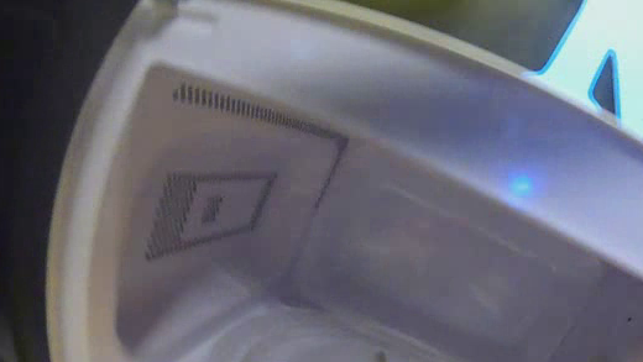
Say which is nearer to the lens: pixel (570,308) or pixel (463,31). pixel (570,308)
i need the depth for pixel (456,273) 29.5 centimetres
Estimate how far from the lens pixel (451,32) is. 42.8 centimetres
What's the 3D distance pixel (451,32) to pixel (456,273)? 31.7 centimetres
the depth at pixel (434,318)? 30.1 centimetres
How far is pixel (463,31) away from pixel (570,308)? 36.1 centimetres
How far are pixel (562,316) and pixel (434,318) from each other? 10.7 centimetres
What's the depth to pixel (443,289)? 29.9 centimetres
